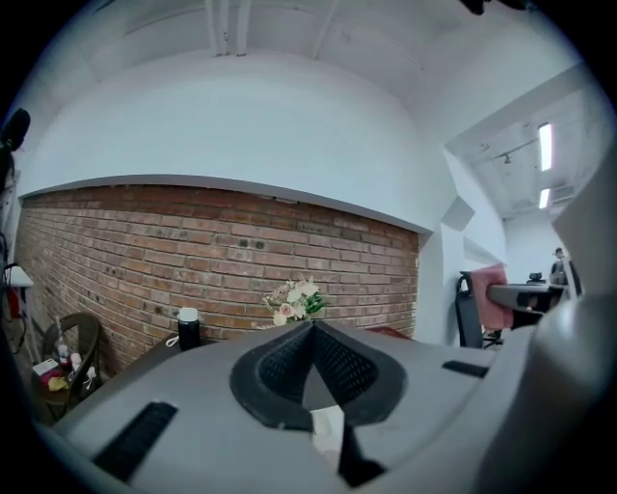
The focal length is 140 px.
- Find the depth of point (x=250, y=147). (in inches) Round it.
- 21 inches or so.
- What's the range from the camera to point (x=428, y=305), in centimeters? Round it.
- The depth is 79 centimeters.
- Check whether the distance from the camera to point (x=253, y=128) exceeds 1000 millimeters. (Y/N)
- N.
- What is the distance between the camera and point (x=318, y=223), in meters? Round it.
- Depth: 0.73 meters.
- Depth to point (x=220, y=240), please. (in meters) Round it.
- 0.58 meters or so.
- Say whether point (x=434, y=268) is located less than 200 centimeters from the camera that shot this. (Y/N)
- Y.
